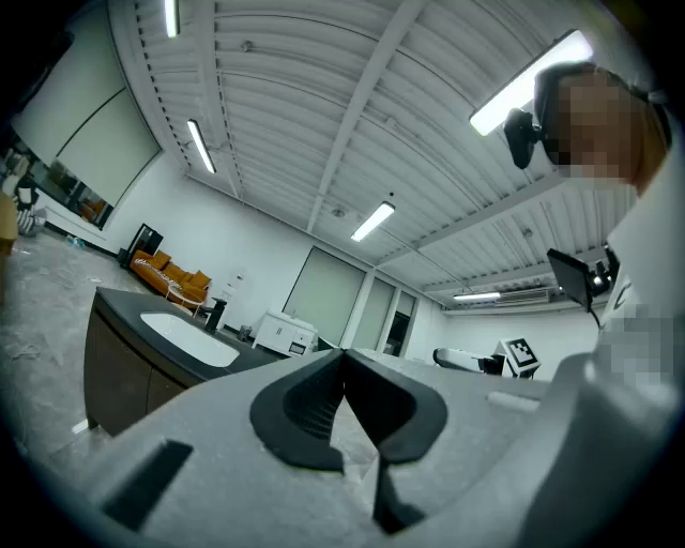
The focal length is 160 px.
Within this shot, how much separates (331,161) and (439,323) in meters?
5.590

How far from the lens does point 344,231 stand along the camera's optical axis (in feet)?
11.701

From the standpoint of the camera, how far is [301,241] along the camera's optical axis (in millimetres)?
3920

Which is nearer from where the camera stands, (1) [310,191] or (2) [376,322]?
(1) [310,191]

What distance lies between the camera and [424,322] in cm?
463.5

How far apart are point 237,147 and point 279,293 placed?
3.048 metres

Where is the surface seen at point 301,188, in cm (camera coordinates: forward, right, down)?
(265.5, -74.3, -148.6)

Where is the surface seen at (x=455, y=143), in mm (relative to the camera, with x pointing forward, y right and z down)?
(1172, 1134, -1292)

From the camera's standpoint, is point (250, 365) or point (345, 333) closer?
point (250, 365)

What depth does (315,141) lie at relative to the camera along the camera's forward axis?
173.7 cm

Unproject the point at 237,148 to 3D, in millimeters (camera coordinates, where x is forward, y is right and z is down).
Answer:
(2114, -1854, -2173)

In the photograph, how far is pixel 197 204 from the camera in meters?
3.062

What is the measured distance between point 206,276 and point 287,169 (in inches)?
109.33

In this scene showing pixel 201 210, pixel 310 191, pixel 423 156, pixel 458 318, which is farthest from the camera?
pixel 458 318

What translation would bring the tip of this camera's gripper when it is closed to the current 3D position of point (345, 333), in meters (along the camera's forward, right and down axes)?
(3.751, 0.049, 1.479)

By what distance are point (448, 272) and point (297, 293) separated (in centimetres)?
357.2

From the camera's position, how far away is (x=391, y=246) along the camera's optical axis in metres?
3.430

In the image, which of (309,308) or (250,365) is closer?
(250,365)

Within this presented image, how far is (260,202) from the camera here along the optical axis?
137.42 inches

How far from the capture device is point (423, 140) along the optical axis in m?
1.300

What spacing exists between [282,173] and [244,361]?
9.543 ft

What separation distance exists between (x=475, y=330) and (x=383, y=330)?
2.969 m

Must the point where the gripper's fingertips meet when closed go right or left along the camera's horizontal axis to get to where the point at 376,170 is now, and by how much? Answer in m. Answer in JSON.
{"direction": "right", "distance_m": 0.428}

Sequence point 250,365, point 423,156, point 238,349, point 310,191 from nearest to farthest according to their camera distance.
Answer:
1. point 250,365
2. point 238,349
3. point 423,156
4. point 310,191

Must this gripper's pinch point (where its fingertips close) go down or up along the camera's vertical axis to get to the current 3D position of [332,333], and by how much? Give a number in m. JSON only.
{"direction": "down", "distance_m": 1.465}

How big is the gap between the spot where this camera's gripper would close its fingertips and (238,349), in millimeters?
869

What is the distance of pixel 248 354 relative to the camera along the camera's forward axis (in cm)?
69.8
